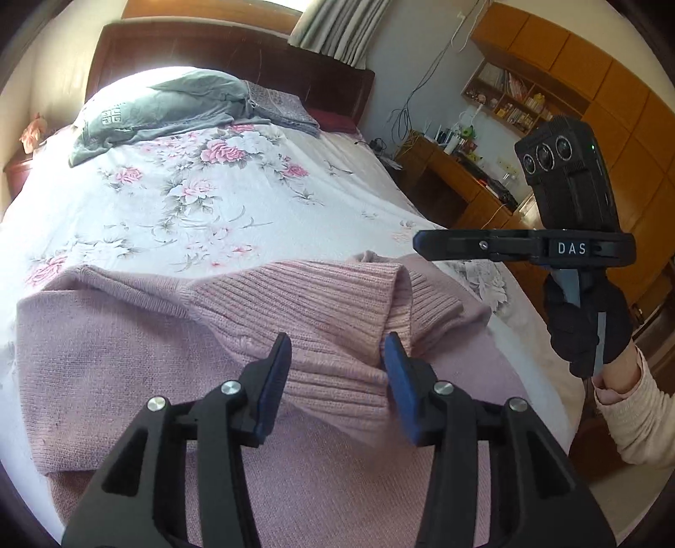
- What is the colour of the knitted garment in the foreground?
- Pale dusty pink.
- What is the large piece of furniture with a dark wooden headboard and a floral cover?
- It is a bed.
- What distance separates the grey pillow at <169, 110> from the camera, in inches? Return JSON.
- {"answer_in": 26.1}
- Find the depth of the point at <319, 380>. Report lengths in inches. Return JSON.
- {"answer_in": 6.4}
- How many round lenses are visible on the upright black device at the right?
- There are three round lenses visible.
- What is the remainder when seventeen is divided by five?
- Two.
